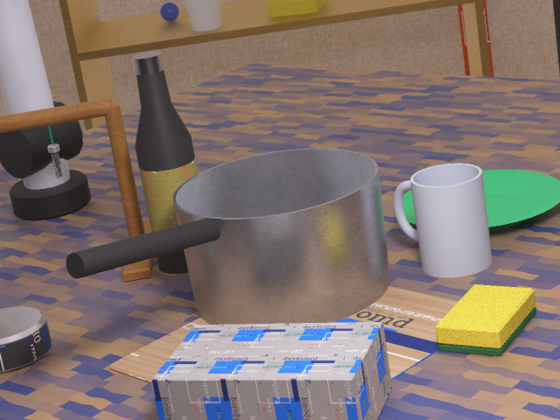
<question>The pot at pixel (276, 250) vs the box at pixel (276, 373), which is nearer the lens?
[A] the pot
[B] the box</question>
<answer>B</answer>
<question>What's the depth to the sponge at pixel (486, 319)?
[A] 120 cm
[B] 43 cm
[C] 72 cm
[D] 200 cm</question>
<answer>A</answer>
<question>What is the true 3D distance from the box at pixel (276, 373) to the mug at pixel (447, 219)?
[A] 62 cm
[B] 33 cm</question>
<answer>B</answer>
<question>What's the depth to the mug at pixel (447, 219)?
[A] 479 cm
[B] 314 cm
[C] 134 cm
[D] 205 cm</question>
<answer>C</answer>
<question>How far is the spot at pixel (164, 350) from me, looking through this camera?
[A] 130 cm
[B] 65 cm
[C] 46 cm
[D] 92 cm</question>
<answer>A</answer>
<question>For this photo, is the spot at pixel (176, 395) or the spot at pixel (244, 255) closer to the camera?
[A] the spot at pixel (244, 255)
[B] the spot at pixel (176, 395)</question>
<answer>B</answer>
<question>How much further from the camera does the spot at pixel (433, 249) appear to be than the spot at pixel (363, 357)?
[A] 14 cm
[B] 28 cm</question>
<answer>B</answer>
